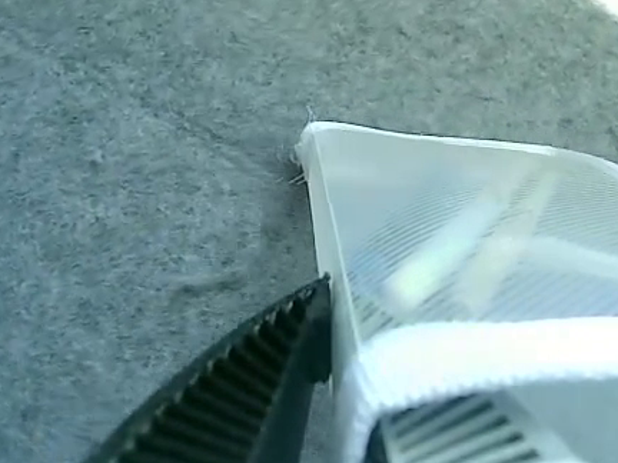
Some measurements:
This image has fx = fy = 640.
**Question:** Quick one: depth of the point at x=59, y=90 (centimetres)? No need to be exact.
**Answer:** around 30 cm

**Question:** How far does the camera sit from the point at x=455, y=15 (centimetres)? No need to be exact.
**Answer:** around 31 cm

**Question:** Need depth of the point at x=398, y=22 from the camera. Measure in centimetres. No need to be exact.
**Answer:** around 31 cm

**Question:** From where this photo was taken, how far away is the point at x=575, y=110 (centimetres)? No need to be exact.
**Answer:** around 30 cm

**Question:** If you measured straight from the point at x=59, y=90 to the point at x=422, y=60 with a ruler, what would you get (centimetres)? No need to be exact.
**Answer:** around 17 cm

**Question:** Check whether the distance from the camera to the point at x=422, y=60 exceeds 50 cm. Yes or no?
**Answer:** no

